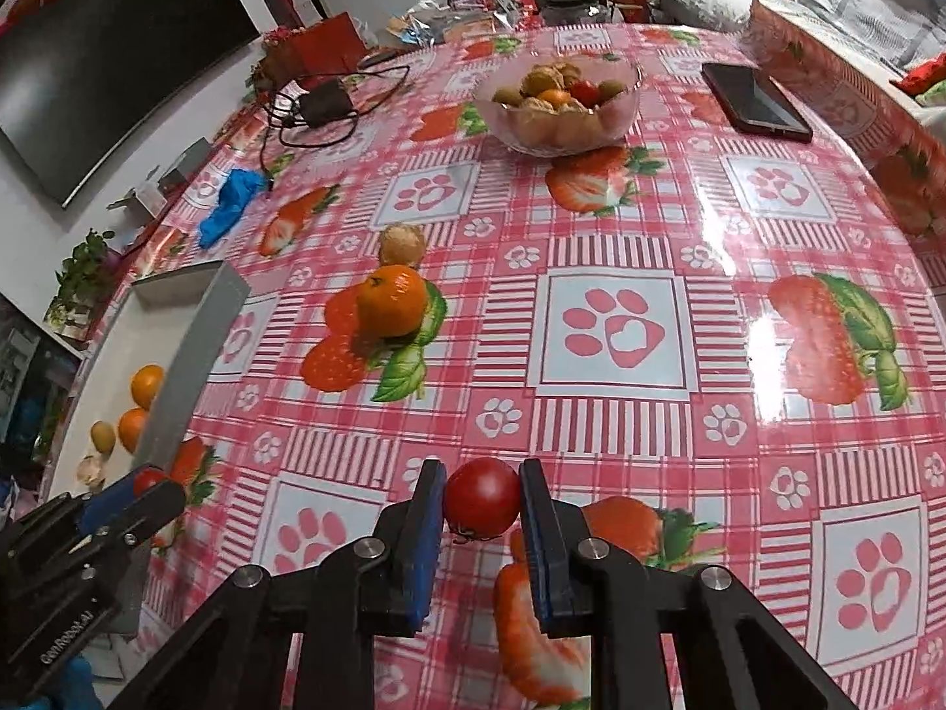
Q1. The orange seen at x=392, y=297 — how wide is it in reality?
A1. 0.036 m.

